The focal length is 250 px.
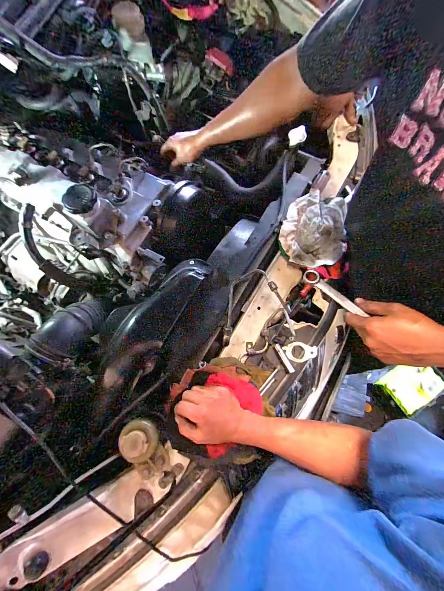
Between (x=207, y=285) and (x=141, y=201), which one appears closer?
(x=207, y=285)

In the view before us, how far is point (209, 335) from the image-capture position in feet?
1.62

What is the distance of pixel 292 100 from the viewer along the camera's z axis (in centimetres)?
46.0

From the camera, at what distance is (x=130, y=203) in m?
0.58

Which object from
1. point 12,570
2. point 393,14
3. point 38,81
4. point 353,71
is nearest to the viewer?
point 393,14

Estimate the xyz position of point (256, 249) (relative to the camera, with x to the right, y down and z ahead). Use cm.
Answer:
(7.6, -10.2, 55.4)

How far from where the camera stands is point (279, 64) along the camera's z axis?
0.44 m

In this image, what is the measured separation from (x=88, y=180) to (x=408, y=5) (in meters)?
0.62

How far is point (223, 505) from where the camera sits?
22.34 inches

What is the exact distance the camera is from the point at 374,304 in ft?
1.31

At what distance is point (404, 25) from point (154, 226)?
492mm

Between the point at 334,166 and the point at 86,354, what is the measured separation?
73.0 centimetres

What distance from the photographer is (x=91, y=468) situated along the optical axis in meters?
0.46

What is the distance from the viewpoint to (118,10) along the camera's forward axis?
65.1 cm

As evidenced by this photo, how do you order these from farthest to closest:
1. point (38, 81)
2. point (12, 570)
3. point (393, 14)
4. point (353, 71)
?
point (38, 81) > point (12, 570) > point (353, 71) > point (393, 14)

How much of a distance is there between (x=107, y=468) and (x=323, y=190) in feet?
2.54

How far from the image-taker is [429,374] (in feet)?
4.18

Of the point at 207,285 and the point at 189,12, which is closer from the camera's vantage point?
the point at 207,285

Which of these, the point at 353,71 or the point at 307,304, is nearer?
the point at 353,71

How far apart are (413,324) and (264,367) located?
0.28 meters

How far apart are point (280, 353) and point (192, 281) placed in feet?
0.79

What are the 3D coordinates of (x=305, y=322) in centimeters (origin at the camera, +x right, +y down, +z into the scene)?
(18.8, 6.2, 55.6)

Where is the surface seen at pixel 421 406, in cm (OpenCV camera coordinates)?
(97.5, 54.2, 121.1)
